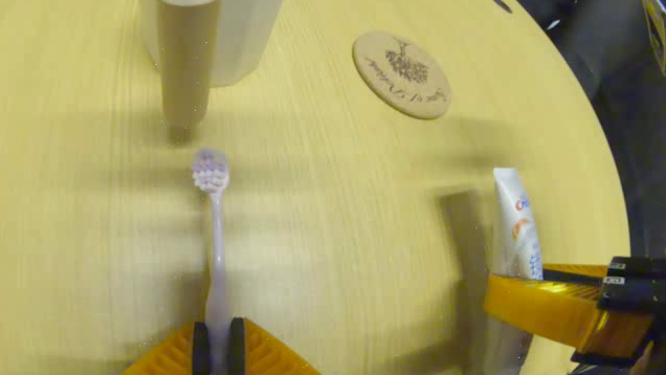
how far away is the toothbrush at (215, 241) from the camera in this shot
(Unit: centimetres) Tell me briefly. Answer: Close to 15.2 cm.
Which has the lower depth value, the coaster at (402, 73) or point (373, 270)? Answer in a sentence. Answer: Point (373, 270) is closer.
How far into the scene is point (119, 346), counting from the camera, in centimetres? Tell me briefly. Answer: 12.0 cm from the camera.
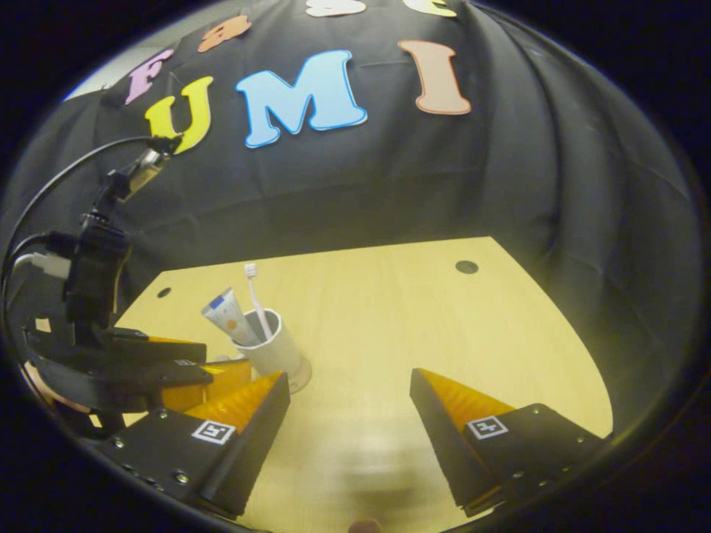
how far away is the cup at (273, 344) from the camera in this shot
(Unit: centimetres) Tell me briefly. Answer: Close to 25.0 cm.
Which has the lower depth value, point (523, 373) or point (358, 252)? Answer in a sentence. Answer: Point (523, 373) is closer.
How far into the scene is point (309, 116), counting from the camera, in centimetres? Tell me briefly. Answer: 52.0 cm from the camera.
